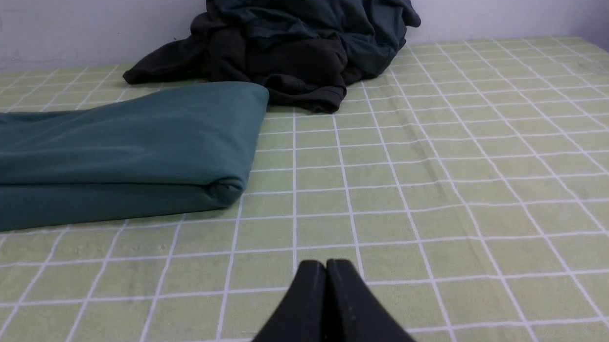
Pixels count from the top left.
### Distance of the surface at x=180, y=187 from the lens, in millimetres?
374 millimetres

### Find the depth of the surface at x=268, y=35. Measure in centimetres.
58.8 centimetres

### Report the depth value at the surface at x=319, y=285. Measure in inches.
3.9 inches

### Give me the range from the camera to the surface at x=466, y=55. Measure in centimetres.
69.7 centimetres

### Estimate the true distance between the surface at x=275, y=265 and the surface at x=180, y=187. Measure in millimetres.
110 millimetres

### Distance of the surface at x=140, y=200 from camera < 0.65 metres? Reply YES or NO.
YES

